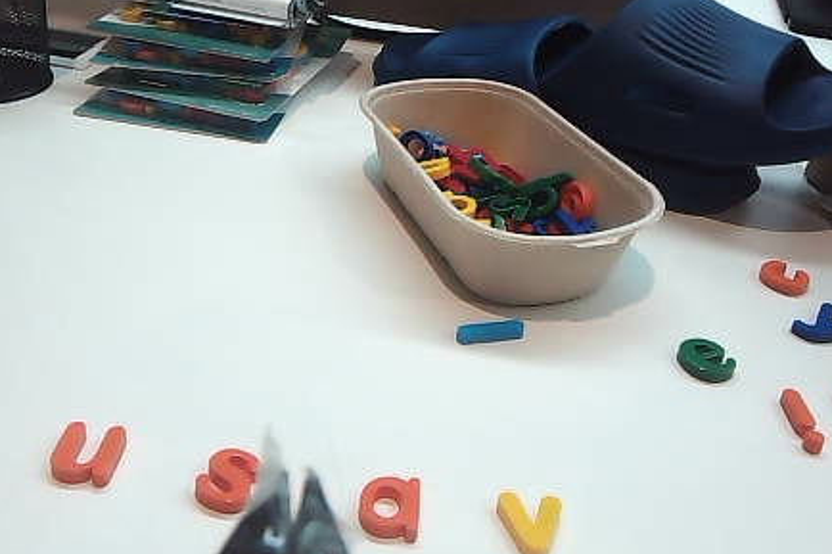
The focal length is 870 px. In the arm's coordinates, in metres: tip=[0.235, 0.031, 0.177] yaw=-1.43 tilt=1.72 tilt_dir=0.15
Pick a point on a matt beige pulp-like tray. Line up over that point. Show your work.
Matt beige pulp-like tray: pixel (505, 190)
Spot straight below the gripper: below the picture
Error right in the picture ≈ 0.087 m
Error up in the picture ≈ 0.369 m
Picture right, in the arm's axes = (cos(yaw), sin(yaw)) = (cos(-1.43), sin(-1.43)) = (0.140, -0.990)
Picture up, in the arm's axes = (-sin(yaw), cos(yaw)) = (0.990, 0.140)
Move = error right × picture right + error up × picture up = 0.087 × (0.140, -0.990) + 0.369 × (0.990, 0.140) = (0.377, -0.034) m
Goal = tip + move = (0.235, 0.031) + (0.377, -0.034) = (0.612, -0.003) m
Length of the move = √(0.377² + (-0.034)²) = 0.379 m
Lined up already (within 0.02 m)? 0.379 ≥ 0.02, so no
